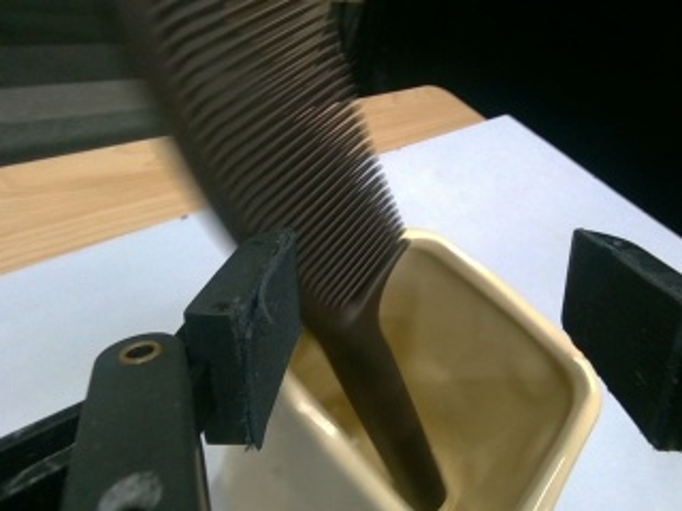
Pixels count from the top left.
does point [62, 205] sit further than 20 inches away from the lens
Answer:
No
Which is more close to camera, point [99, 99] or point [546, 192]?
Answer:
Point [546, 192]
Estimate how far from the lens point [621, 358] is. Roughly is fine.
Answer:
About 3 inches
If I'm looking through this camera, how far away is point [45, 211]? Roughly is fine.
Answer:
About 11 inches
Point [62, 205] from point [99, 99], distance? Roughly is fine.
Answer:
About 54 inches
